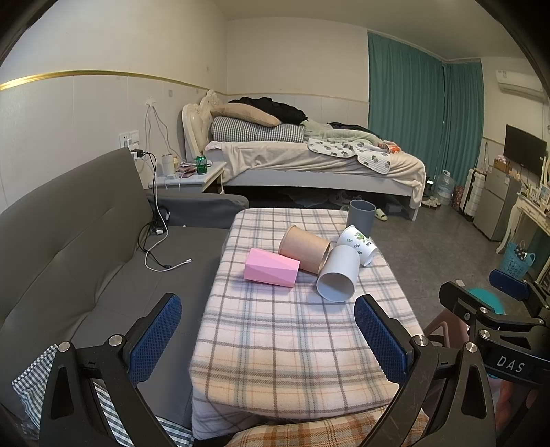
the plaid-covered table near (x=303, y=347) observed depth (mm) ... 289
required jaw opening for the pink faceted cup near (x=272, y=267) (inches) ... 2.3
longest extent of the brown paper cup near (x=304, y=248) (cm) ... 9.3
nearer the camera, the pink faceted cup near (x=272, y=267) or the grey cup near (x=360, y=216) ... pink faceted cup
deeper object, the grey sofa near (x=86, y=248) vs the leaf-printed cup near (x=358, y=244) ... grey sofa
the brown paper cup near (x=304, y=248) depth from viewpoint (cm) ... 40.6
